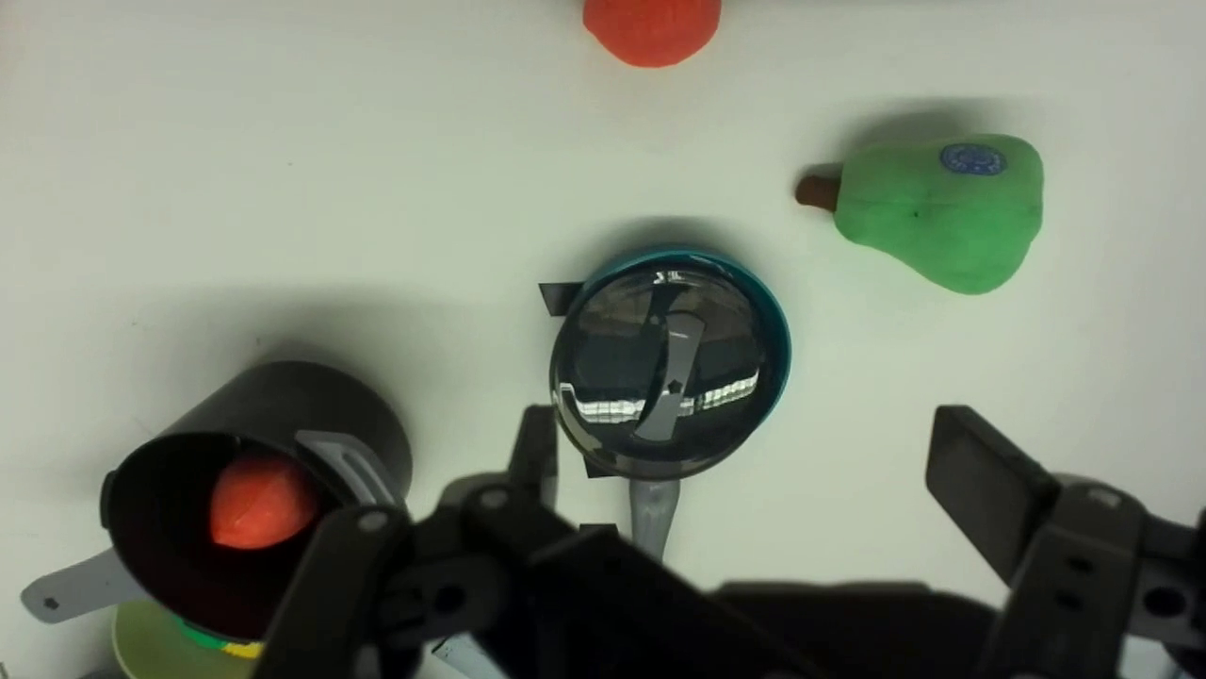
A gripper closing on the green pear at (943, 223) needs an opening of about 0.057 meters.
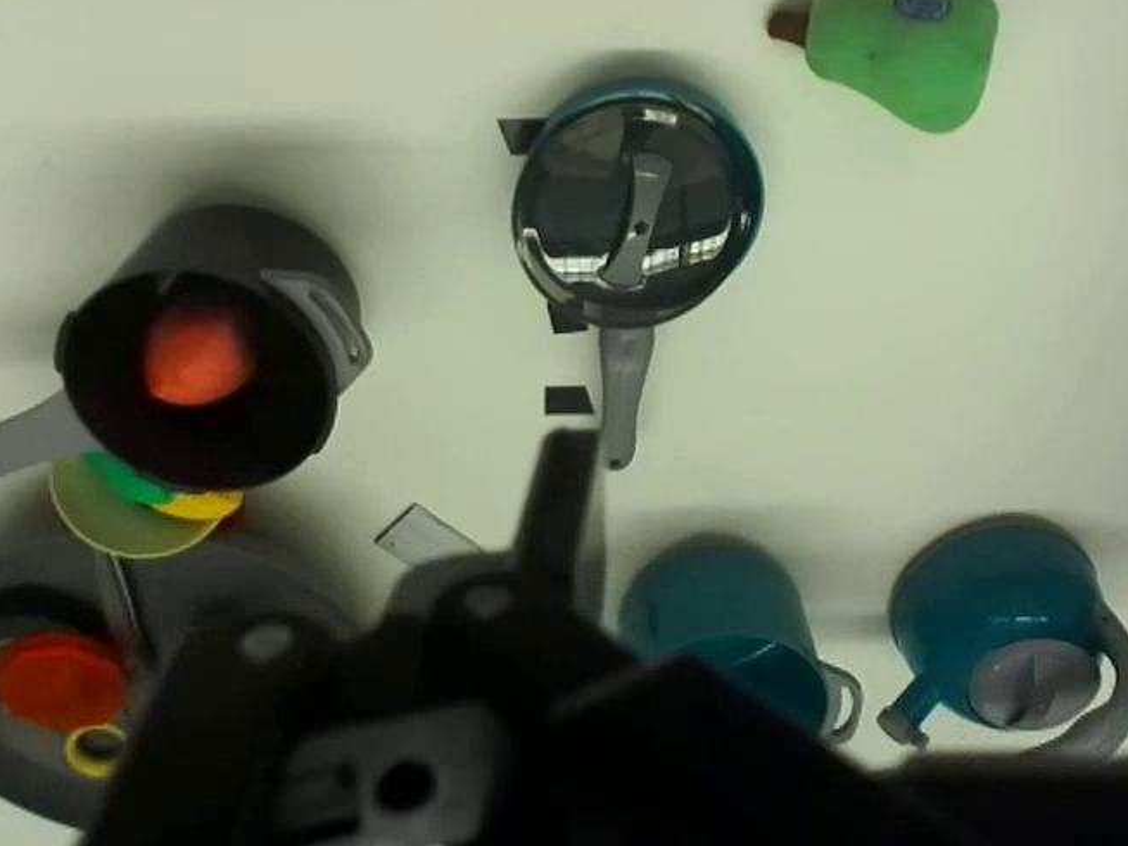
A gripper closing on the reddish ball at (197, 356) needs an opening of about 0.048 meters.
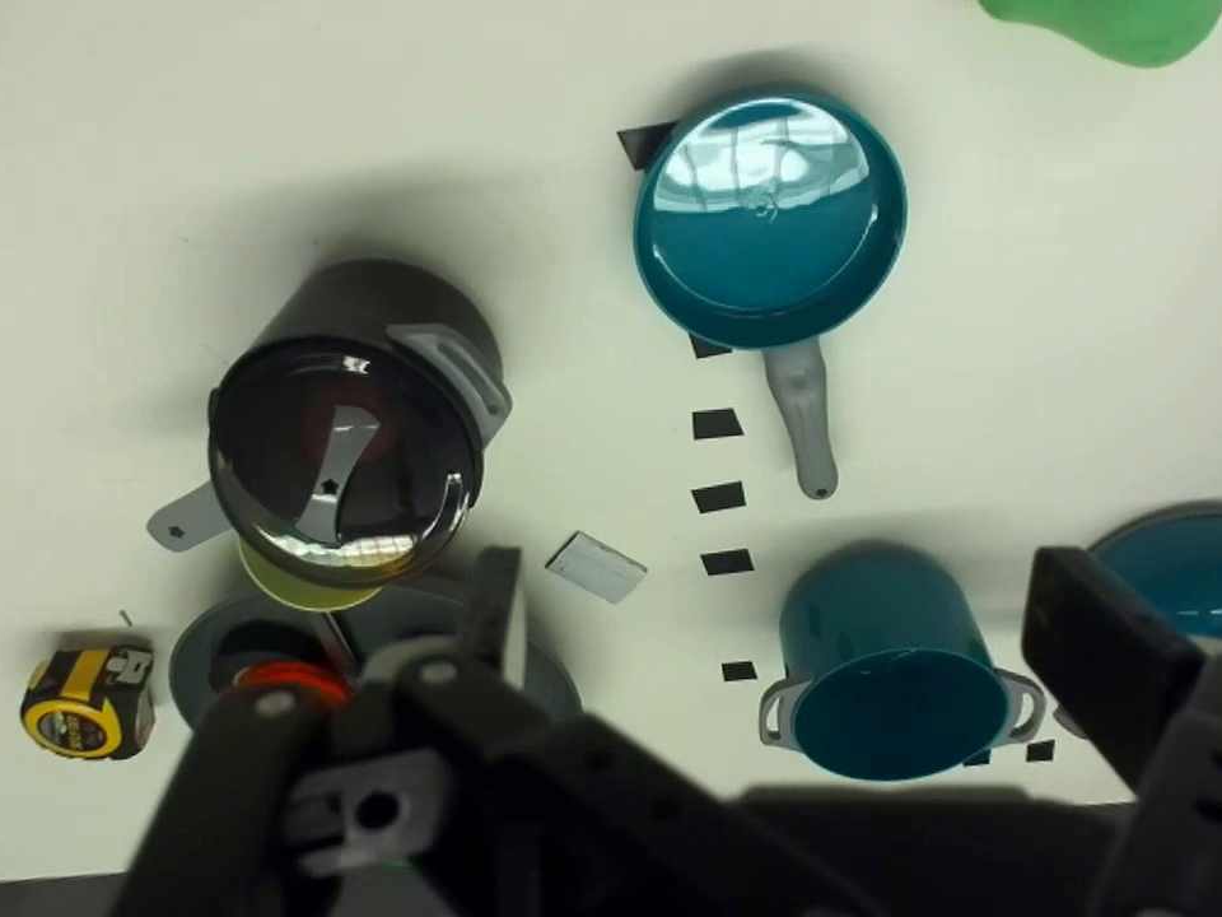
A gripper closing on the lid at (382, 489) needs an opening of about 0.115 meters.
